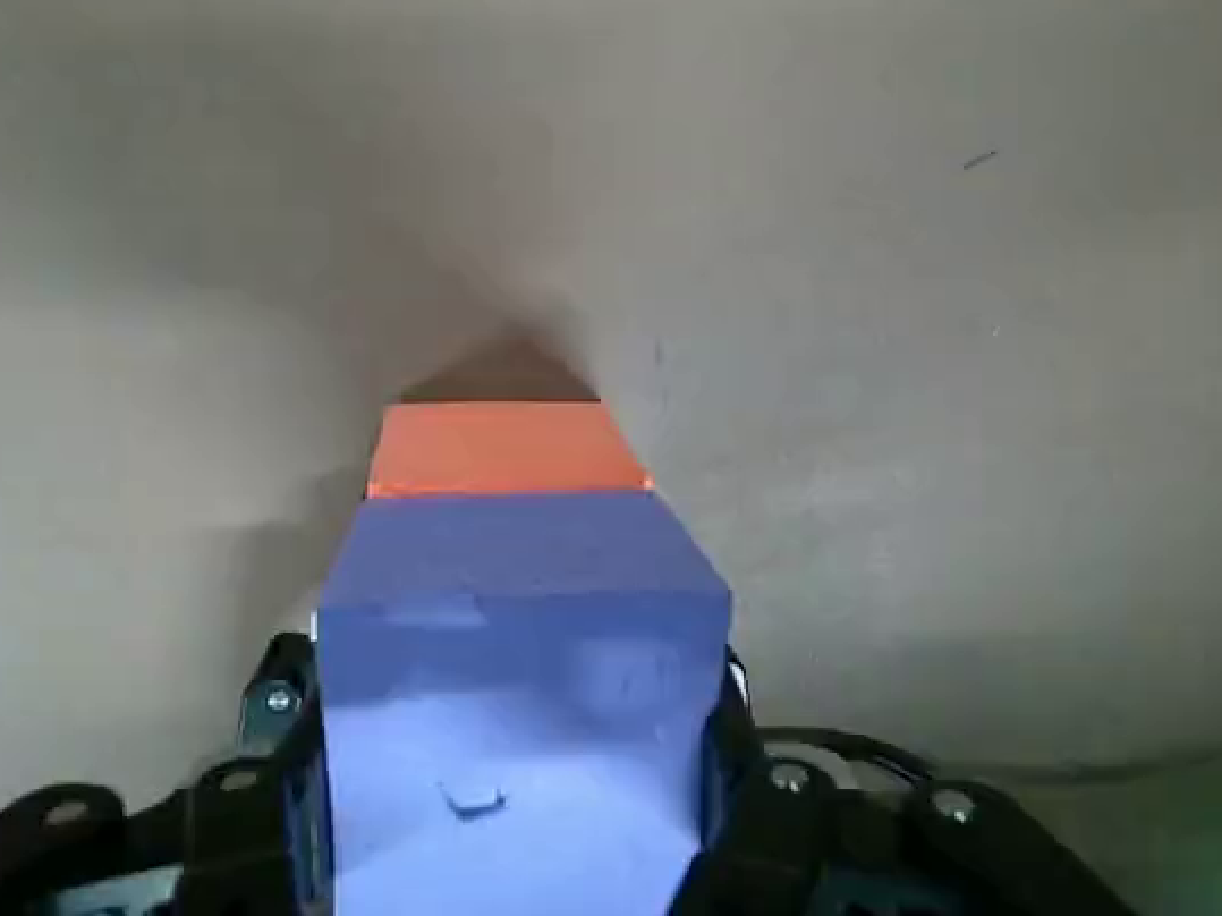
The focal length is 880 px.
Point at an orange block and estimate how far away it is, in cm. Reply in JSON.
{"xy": [513, 447], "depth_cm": 20.4}
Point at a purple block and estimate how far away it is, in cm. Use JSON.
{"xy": [522, 658], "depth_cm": 12.0}
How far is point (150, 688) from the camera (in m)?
0.25
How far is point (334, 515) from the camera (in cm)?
24.4
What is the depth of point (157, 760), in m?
0.25
